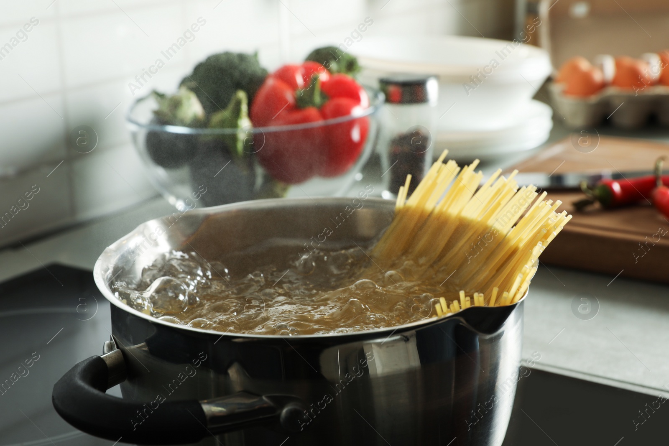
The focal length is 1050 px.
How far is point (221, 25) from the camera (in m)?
1.110
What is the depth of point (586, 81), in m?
1.321
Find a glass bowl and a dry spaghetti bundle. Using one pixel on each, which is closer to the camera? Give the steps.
Glass bowl: pixel (249, 169), depth ~ 90.3 cm
Dry spaghetti bundle: pixel (470, 235), depth ~ 67.5 cm
Comparison: 67.5 < 90.3
Answer: dry spaghetti bundle
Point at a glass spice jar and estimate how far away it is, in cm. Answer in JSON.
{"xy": [407, 129], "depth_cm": 102.1}
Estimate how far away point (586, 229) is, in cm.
89.0
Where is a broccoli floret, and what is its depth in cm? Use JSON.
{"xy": [225, 79], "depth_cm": 93.7}
